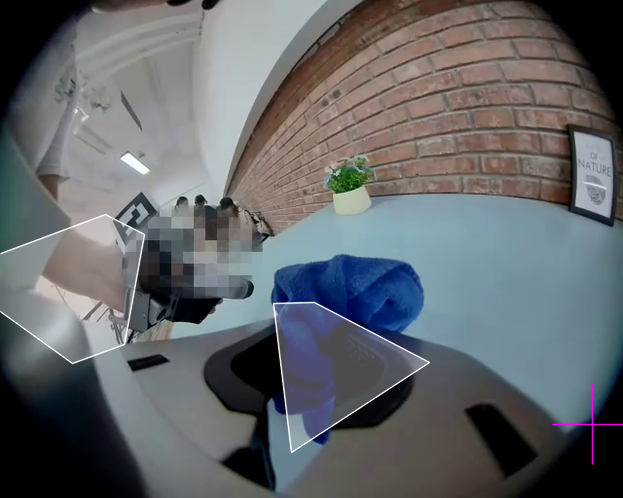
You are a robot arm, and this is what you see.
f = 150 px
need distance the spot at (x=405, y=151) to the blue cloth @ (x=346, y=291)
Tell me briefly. Somewhere around 0.52 m.
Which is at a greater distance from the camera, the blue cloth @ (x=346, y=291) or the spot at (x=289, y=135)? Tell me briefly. Farther: the spot at (x=289, y=135)
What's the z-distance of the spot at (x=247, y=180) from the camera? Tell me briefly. Roughly 1.65 m from the viewpoint.
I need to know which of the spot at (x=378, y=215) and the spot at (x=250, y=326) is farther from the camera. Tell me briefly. The spot at (x=378, y=215) lies farther out.
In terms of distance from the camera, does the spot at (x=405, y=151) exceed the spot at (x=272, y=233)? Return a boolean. False
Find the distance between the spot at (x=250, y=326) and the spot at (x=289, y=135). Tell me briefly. I'd say 0.95 m.
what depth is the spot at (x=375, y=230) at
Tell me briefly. Approximately 0.33 m.
